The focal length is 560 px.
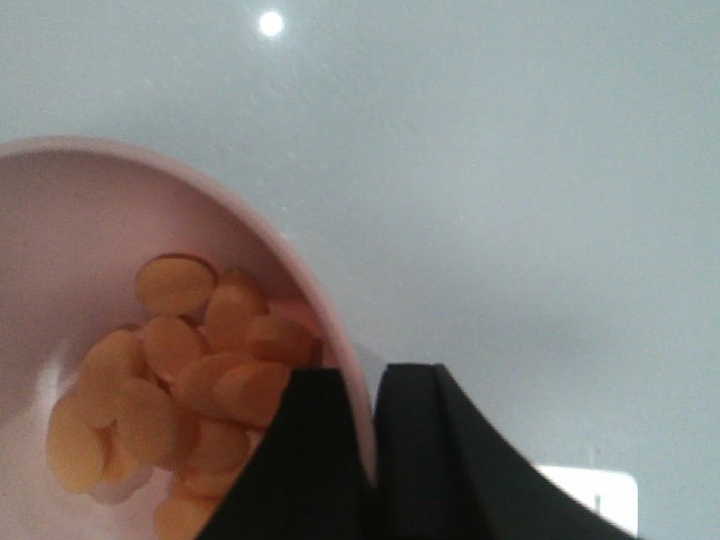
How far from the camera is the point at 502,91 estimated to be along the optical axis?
0.18 m

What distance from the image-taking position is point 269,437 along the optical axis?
0.09 m

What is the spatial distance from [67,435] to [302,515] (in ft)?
0.35

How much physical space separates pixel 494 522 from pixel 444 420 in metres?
0.03

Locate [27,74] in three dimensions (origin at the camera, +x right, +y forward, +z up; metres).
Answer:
(-0.121, 0.203, 0.071)

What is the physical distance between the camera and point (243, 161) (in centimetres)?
18.7

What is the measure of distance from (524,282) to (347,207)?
0.06 metres

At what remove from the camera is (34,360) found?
15.4 cm

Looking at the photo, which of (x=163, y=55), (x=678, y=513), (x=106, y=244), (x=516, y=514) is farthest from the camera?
(x=163, y=55)

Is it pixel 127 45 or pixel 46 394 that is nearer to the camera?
pixel 46 394

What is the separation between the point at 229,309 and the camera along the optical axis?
0.15 metres

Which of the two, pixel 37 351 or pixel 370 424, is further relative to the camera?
pixel 37 351

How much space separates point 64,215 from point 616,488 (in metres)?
0.17

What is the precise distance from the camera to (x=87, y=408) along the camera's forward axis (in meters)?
0.16

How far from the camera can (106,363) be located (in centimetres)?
15.6

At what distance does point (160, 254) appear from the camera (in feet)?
0.48

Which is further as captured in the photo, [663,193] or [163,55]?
[163,55]

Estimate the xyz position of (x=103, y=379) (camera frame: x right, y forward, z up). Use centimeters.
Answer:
(-7.1, 15.6, -3.0)

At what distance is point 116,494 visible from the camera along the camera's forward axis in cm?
15.7

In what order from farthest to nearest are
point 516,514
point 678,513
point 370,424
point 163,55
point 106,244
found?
point 163,55
point 678,513
point 106,244
point 370,424
point 516,514

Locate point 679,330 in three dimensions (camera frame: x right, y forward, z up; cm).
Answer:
(9.5, 17.0, -1.8)

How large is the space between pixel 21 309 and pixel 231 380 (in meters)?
0.06

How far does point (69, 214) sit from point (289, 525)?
0.304 feet
